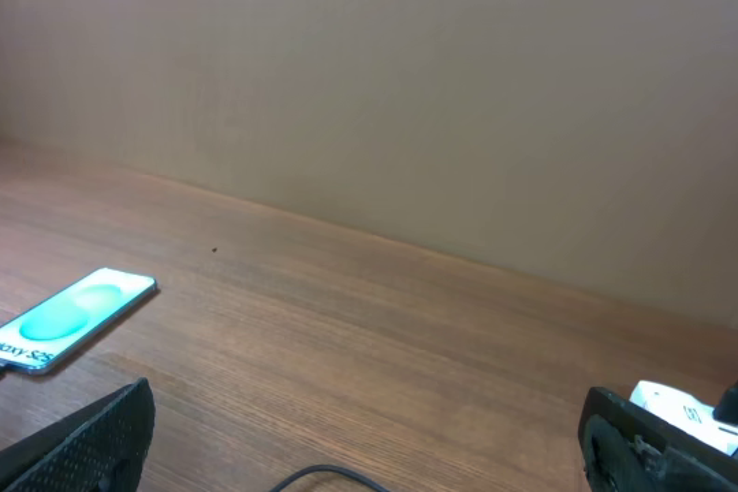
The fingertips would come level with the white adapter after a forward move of 14 cm.
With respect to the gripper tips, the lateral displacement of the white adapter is 24 cm right.
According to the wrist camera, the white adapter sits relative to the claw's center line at 17 cm down.
